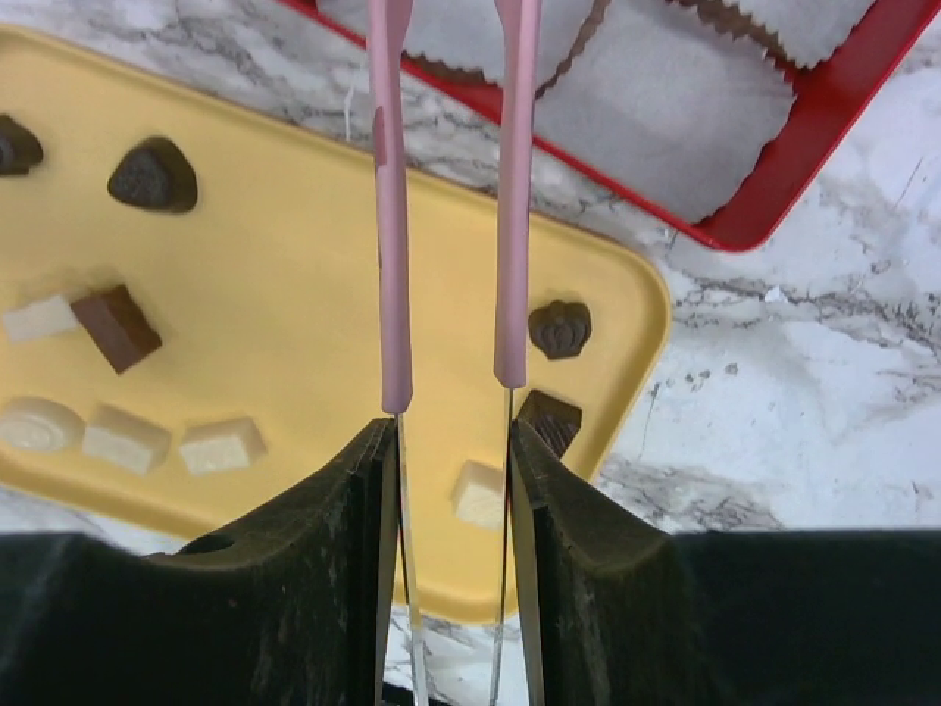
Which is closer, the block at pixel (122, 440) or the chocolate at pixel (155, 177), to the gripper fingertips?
the chocolate

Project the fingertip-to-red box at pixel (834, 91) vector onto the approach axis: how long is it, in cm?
9.9 cm

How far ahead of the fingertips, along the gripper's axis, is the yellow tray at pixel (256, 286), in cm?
10.9 cm

